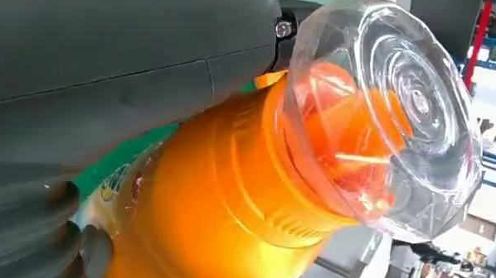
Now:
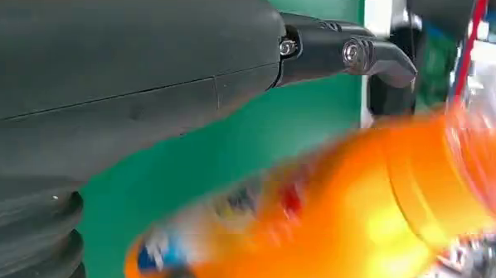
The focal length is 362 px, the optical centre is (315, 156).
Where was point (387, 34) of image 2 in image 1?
hidden
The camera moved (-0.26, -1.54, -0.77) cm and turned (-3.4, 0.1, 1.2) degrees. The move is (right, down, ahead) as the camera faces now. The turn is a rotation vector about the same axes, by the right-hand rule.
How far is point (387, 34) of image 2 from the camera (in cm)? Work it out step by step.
In image 1: hidden, so can't triangulate
Depth ≈ 95.9 cm
